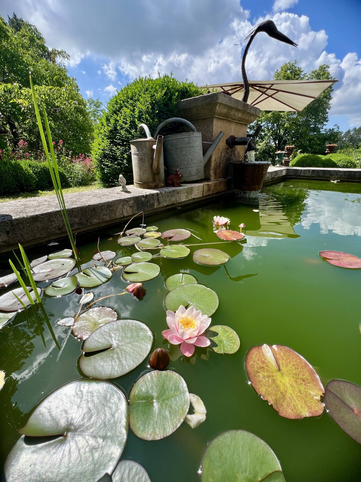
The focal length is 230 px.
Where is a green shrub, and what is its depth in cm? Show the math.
Pixel: (129, 120)
Edges: (95, 170), (173, 78)
Size in pixels = √((173 - 95)² + (170 - 78)²) = 121 px
Real size ≈ 119.1 cm
Depth = focal length · real size / size in pixels = 230 · 119.1 / 121 = 226.4 cm
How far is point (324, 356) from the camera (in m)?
0.829
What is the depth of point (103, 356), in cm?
81.7
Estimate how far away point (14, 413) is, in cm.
73.6
